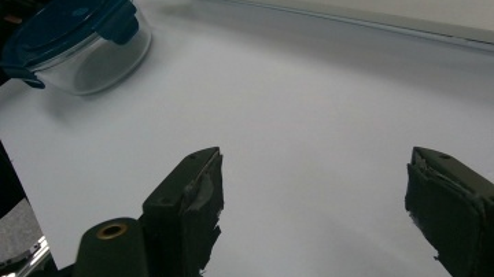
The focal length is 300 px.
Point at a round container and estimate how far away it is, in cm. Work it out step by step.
Pixel: (77, 47)
Edge pixels: (25, 80), (135, 7)
Apparent size = sqrt((135 - 25)^2 + (80 - 7)^2) = 132 px
Actual size ≈ 13.4 cm
Distance = focal length * actual size / apparent size = 300 * 13.4 / 132 = 30.5 cm
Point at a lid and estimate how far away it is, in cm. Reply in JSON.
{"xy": [93, 10], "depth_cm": 28.9}
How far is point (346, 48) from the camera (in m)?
0.243
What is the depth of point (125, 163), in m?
0.256
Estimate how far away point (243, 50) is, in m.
0.290
